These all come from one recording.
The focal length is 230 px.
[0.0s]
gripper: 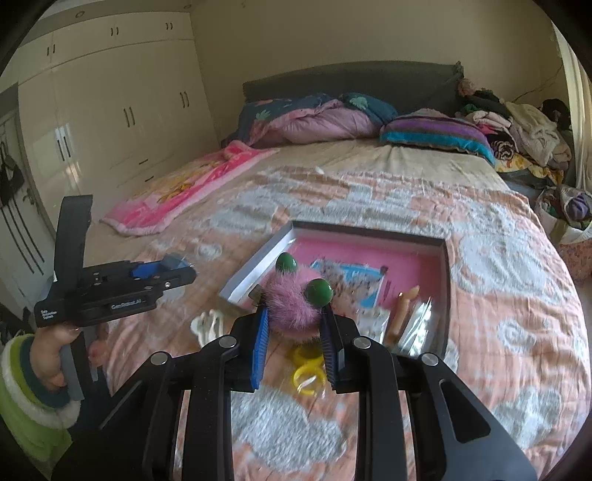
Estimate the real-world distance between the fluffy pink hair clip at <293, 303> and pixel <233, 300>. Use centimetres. ~25.1 cm
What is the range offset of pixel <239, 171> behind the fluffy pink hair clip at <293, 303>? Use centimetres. ~88.4 cm
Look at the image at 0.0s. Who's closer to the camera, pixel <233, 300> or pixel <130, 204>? pixel <233, 300>
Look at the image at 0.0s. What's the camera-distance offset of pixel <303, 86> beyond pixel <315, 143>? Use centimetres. ~50.9 cm
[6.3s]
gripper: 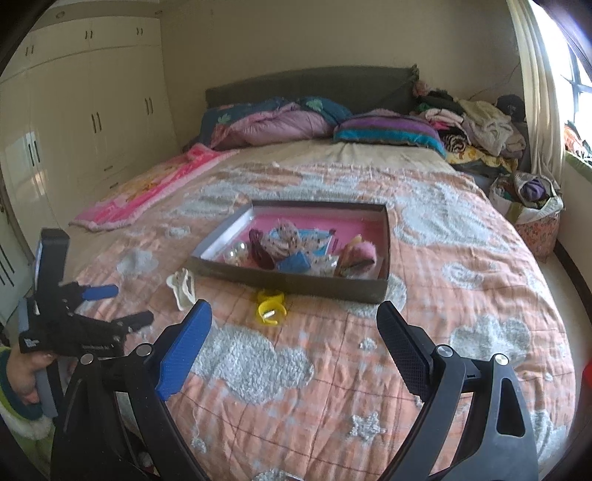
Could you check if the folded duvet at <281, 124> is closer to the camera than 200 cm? yes
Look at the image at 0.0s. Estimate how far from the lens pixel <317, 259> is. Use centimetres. ~39.9 cm
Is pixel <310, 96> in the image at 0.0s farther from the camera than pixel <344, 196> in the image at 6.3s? yes
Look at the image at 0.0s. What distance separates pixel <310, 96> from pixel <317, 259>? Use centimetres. ~132.9 cm
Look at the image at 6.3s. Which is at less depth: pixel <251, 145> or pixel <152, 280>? pixel <152, 280>
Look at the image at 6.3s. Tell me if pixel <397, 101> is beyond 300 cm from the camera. no
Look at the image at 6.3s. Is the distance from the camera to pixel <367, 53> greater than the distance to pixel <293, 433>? yes
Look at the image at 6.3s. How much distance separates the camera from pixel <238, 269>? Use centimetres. ~31.2 cm
